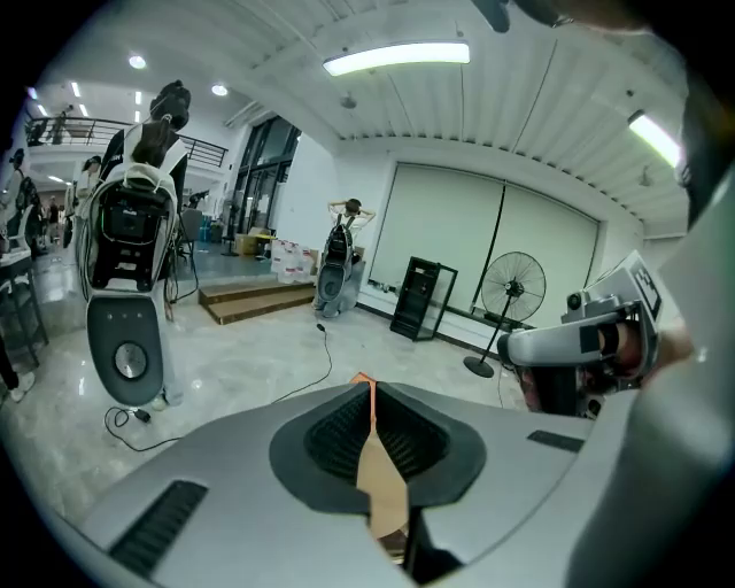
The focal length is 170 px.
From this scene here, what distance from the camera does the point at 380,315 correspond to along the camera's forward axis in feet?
9.256

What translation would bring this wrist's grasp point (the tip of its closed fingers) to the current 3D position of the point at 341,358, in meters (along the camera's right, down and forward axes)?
(-0.265, 0.531, 1.417)

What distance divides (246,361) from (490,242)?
3.163 meters

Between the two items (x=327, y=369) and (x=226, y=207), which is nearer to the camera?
(x=327, y=369)

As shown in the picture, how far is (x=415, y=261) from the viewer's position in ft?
7.042

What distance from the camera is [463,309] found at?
2.456m

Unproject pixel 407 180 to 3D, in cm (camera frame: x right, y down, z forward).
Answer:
(61.3, -188.3, 251.3)

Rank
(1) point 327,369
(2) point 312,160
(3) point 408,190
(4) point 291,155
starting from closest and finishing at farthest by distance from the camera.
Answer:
(1) point 327,369, (3) point 408,190, (2) point 312,160, (4) point 291,155

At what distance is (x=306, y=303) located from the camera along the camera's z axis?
8.393 feet

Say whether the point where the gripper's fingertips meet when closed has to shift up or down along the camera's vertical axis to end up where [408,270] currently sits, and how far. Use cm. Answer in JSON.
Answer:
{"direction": "up", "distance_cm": 37.4}

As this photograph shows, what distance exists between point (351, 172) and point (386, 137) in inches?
33.22

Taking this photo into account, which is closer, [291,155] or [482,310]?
[482,310]

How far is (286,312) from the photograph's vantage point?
209.7 centimetres

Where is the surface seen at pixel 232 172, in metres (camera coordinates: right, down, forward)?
(-4.908, -4.398, 4.461)

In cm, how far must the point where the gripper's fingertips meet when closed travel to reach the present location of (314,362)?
145.1

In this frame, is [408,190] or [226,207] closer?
[408,190]

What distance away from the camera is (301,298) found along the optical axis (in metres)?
2.483

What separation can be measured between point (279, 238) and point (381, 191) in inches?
98.42

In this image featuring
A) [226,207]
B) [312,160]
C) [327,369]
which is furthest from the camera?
[226,207]

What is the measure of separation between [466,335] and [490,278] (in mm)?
955

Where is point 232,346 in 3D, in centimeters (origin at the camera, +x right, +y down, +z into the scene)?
(-116.8, 43.5, 122.2)

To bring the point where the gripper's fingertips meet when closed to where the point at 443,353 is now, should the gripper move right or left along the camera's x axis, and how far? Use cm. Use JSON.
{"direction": "right", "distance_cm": 94.7}

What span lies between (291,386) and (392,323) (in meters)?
1.586

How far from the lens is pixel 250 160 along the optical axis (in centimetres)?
427.2

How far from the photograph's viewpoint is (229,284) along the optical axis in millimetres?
1929

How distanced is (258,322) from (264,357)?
0.629m

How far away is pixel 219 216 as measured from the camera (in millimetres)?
4621
